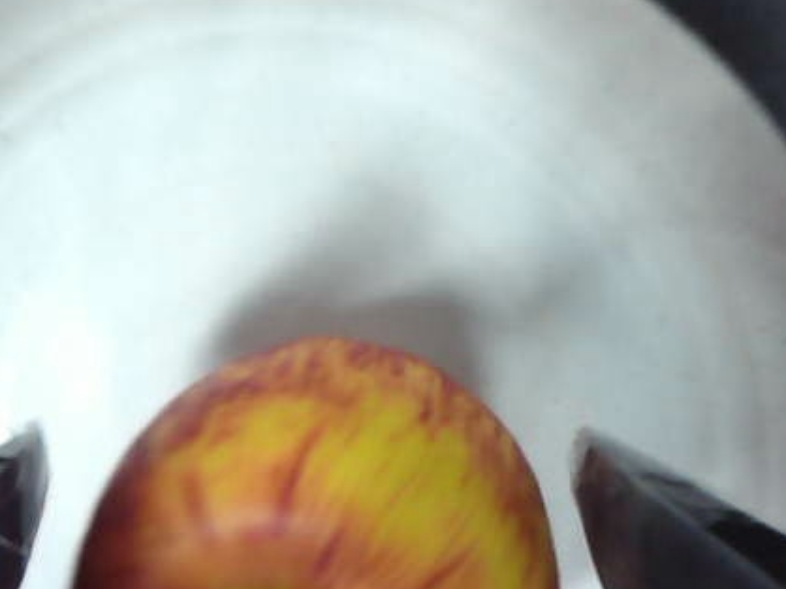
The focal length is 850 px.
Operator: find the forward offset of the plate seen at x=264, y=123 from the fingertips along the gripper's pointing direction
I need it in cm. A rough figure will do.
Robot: 4 centimetres
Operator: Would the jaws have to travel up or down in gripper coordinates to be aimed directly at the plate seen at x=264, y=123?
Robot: up
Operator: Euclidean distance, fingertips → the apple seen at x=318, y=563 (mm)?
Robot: 38 millimetres
